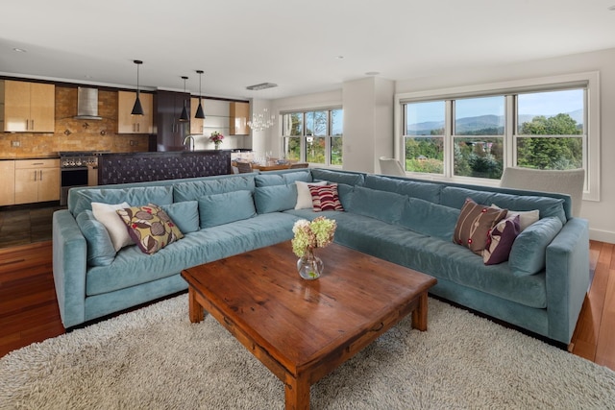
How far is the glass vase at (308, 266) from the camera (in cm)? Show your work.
Edge pixels: (310, 248), (310, 280)
Physical size ≈ 20.0 cm
Size in pixels = 280 - 248 = 32 px
Focal length ≈ 340 px
Distance = focal length × physical size / size in pixels = 340 × 20.0 / 32 = 212.5 cm
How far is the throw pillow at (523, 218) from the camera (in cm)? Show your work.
Edge pixels: (490, 207), (539, 214)
Physical size ≈ 37.8 cm
Size in pixels = √((539 - 490)² + (214 - 207)²) = 49 px
Distance = focal length × physical size / size in pixels = 340 × 37.8 / 49 = 262.3 cm
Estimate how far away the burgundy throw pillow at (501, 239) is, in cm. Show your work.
Edge pixels: (512, 215), (490, 265)
Physical size ≈ 38.8 cm
Size in pixels = √((512 - 490)² + (265 - 215)²) = 55 px
Distance = focal length × physical size / size in pixels = 340 × 38.8 / 55 = 239.9 cm
